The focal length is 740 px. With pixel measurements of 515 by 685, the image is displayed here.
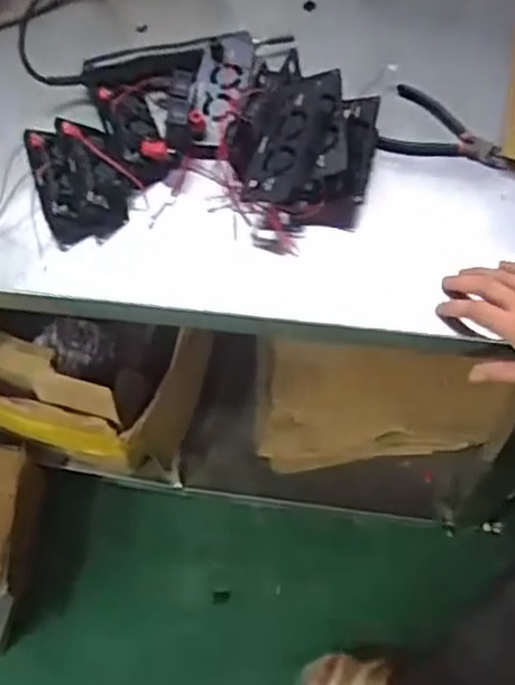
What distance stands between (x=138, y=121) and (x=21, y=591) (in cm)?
97.8

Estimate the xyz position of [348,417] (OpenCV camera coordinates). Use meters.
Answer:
(0.168, 0.139, 1.369)

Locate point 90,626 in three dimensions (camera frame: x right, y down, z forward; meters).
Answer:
(-0.311, 0.528, 1.416)

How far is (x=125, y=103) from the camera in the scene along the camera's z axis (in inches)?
31.78

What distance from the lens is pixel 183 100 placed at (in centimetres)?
81.0

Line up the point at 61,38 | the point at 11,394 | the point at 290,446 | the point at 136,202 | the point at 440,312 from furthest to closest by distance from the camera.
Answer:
the point at 290,446
the point at 11,394
the point at 61,38
the point at 136,202
the point at 440,312

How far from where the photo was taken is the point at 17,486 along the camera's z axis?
4.439 ft

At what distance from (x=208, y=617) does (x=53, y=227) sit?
93.9 cm

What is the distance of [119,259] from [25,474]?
81.4 cm

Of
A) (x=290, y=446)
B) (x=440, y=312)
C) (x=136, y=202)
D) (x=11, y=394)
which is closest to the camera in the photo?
(x=440, y=312)

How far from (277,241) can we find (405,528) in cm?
80.4

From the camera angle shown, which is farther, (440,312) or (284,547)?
(284,547)

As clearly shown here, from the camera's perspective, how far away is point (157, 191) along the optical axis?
787mm

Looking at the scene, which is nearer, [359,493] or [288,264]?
[288,264]

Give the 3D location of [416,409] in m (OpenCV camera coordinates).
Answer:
(0.287, 0.121, 1.328)

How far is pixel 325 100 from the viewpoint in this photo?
0.759 m

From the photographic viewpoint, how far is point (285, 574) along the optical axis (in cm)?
138.0

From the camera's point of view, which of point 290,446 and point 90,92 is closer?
point 90,92

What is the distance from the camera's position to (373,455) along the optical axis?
55.99 inches

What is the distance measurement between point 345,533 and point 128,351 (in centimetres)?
52.1

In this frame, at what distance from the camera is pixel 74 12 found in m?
0.924

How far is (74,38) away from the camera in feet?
3.089

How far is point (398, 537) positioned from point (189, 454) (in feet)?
1.556
